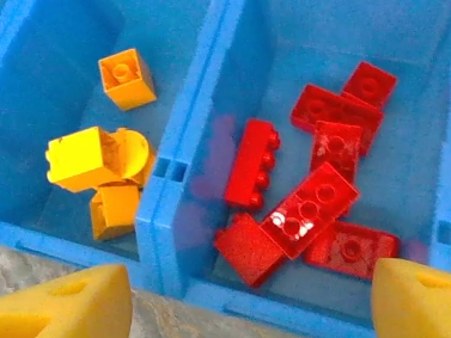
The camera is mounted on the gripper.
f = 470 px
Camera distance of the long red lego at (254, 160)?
around 338 mm

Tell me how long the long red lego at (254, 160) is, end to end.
around 65 mm

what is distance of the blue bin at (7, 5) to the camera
around 335 mm

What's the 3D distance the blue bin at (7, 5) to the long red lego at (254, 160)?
around 210 mm

